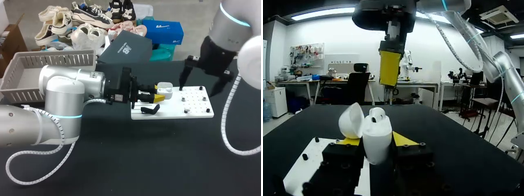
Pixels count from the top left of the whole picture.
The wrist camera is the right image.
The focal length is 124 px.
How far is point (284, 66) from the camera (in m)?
2.731
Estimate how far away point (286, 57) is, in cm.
286.8
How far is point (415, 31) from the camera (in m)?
3.058
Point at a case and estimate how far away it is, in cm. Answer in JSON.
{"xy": [377, 139], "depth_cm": 10.0}
